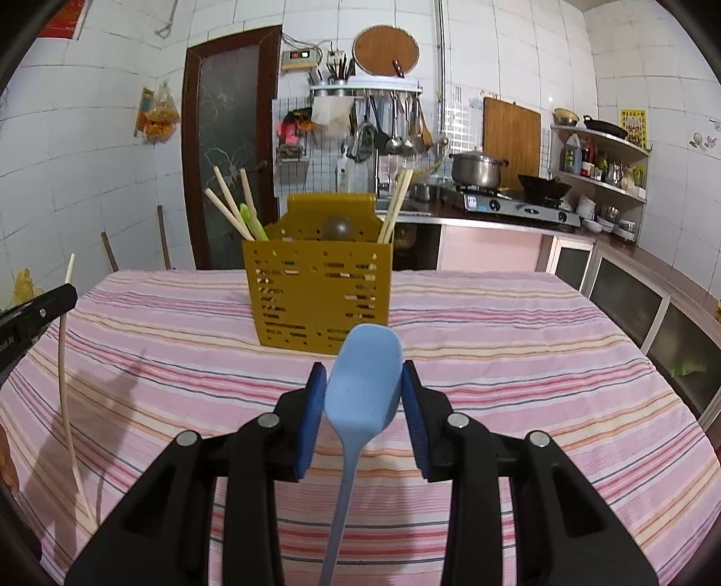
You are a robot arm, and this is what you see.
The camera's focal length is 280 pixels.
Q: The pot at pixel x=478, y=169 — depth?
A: Around 106.8 cm
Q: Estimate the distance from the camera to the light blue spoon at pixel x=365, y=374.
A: Around 11.0 cm
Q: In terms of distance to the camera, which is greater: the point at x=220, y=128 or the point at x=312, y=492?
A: The point at x=220, y=128
